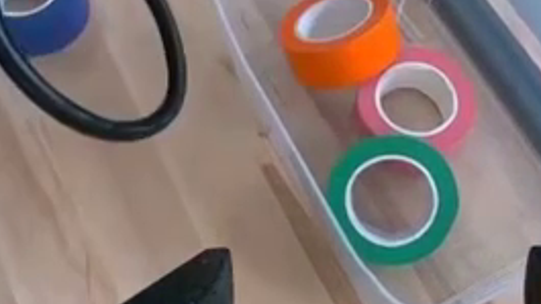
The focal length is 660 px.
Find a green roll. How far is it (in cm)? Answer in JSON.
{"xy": [384, 249], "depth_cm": 30.6}
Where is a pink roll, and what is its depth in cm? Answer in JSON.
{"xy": [425, 70], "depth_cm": 34.7}
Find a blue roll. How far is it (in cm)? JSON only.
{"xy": [43, 27], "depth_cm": 35.4}
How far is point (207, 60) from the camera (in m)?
0.374
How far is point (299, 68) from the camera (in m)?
0.337
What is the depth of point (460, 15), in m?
0.378
